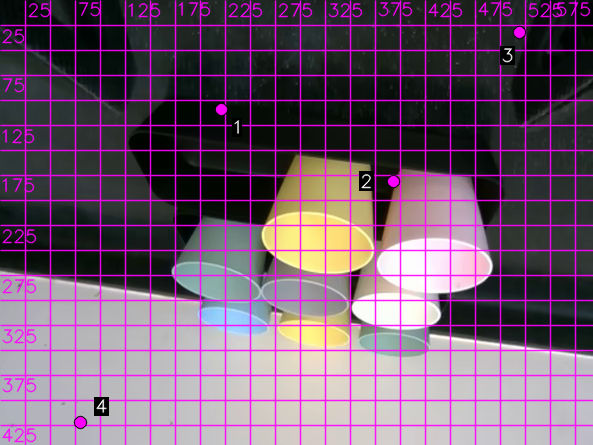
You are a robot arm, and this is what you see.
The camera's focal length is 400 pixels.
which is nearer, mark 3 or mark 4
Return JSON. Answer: {"value": "mark 3"}
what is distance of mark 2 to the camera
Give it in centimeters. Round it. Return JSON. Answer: {"value_cm": 33}
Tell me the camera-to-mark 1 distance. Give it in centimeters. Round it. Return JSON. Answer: {"value_cm": 30}
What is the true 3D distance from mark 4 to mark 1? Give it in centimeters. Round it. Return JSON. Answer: {"value_cm": 39}
